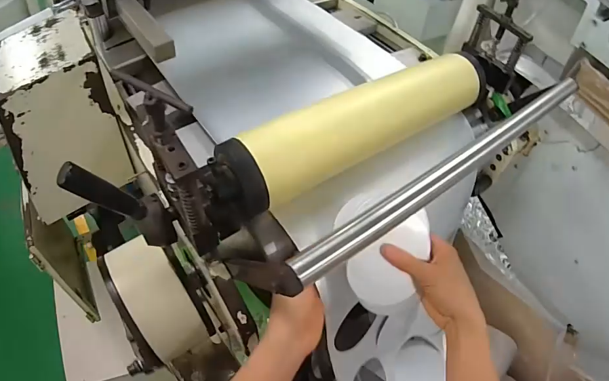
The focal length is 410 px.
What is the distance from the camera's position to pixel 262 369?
35.3cm

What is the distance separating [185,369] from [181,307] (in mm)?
240

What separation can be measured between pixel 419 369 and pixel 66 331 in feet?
3.20

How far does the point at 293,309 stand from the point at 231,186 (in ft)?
0.44

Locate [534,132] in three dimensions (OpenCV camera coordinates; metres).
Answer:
(0.439, -0.117, 0.681)

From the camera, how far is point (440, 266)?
1.323 ft

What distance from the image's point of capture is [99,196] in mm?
319

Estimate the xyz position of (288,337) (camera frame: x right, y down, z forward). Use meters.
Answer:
(-0.016, 0.141, 0.371)

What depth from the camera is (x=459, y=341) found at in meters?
0.36

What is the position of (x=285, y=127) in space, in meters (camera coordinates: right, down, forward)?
(-0.020, -0.066, 0.419)

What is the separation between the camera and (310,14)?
0.72 meters

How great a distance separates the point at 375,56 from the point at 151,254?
1.575 ft

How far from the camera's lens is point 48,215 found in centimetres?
54.7

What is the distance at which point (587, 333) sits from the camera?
684 mm

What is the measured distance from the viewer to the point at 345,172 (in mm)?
457

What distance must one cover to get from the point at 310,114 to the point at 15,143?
0.39 meters

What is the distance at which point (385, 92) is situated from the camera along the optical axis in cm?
48.7

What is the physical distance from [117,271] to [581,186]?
0.77 metres
